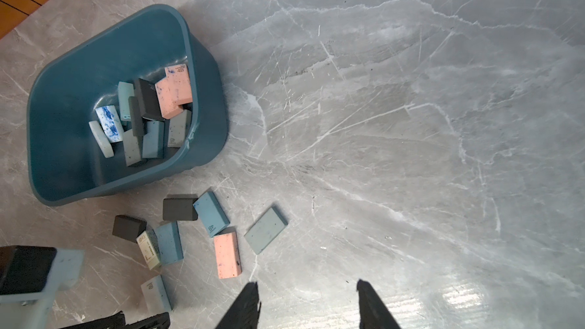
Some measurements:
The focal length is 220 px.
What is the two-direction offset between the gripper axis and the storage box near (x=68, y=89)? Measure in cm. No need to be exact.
32cm left, then 5cm up
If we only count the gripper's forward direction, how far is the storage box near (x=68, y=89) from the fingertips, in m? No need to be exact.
0.24m
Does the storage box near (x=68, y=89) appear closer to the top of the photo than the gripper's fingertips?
yes
